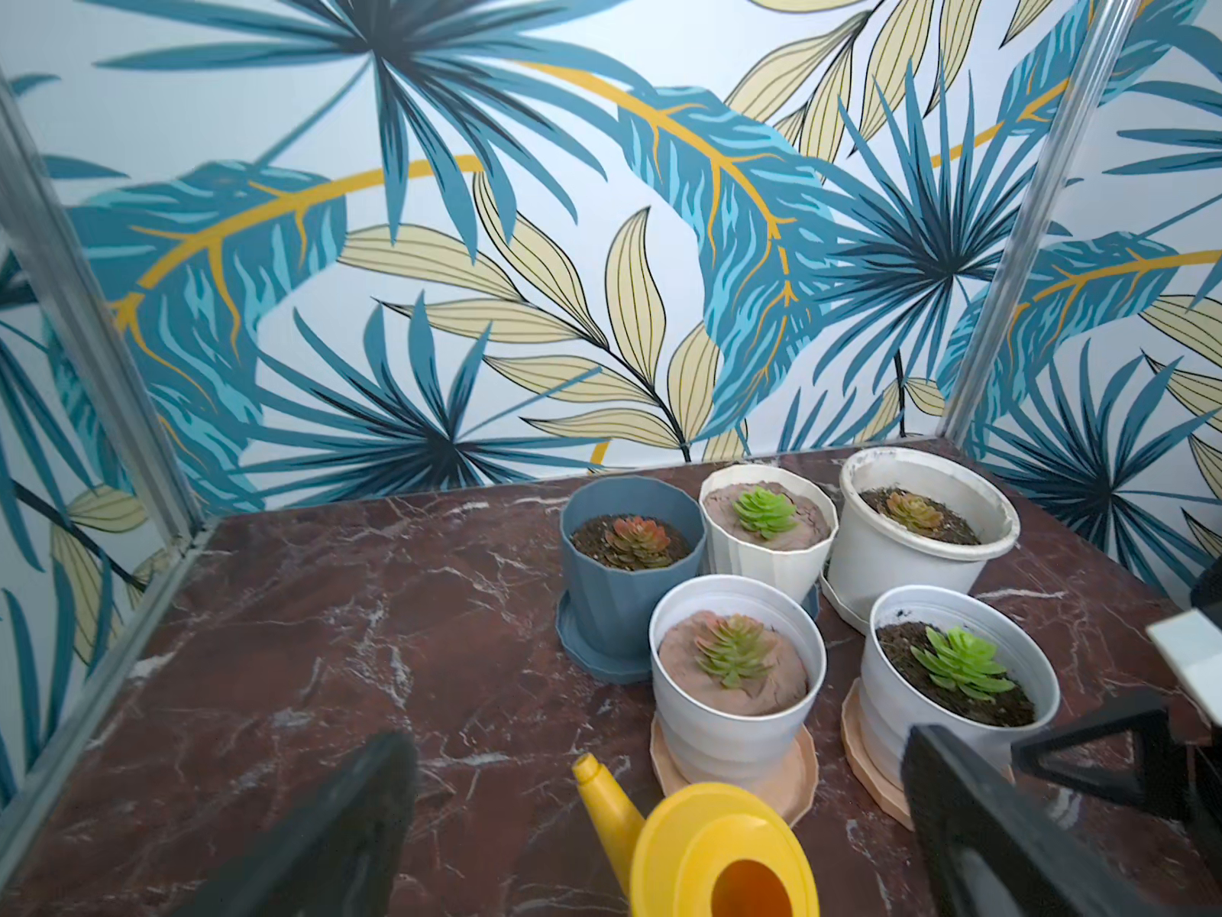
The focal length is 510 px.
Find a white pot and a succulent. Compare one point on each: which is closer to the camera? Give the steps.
White pot: pixel (722, 746), depth ≈ 34.8 cm
Succulent: pixel (961, 663), depth ≈ 38.5 cm
Comparison: 34.8 < 38.5
Closer: white pot
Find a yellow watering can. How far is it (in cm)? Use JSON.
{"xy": [712, 857], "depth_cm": 26.7}
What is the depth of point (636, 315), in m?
0.70
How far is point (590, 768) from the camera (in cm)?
31.3
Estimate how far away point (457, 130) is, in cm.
54.0
